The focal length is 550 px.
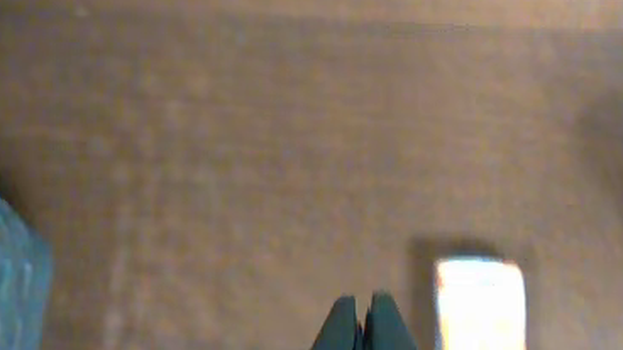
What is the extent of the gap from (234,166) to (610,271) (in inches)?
10.30

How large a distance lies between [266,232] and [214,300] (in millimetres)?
55

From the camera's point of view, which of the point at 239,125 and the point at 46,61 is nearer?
the point at 239,125

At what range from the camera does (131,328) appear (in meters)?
0.378

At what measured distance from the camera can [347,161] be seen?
382 millimetres

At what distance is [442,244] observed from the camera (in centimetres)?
36.3

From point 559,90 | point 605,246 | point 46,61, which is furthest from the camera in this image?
point 46,61

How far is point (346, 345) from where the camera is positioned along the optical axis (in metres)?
0.077

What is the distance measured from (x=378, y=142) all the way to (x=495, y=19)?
0.421 ft

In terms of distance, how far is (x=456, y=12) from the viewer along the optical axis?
1.289 ft

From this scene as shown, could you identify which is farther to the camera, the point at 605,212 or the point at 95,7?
the point at 95,7

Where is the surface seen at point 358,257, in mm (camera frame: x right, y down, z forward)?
(32, 54, 368)

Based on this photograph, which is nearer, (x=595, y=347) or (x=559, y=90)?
(x=595, y=347)

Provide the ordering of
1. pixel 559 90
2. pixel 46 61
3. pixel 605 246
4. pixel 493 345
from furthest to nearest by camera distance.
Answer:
pixel 46 61, pixel 559 90, pixel 605 246, pixel 493 345

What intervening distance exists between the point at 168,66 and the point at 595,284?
1.093ft

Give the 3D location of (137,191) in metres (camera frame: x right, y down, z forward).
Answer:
(-0.119, 0.011, 0.396)

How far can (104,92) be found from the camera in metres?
0.415

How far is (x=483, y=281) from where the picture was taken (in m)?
0.331

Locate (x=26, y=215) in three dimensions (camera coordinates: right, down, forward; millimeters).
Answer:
(-195, 27, 403)

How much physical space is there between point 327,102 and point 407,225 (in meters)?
0.103

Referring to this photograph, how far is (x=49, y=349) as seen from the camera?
38.2cm

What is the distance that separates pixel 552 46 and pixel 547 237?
0.139 meters

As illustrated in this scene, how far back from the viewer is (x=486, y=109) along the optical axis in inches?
14.81
